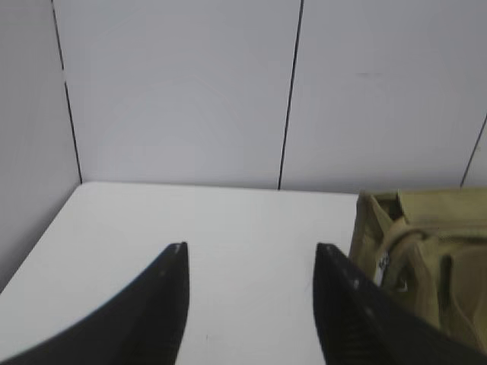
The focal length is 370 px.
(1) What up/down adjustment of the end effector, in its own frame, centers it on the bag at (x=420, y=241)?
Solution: 0.095 m down
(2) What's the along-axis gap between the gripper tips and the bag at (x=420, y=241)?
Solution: 0.171 m
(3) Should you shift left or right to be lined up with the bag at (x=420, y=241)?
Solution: Right
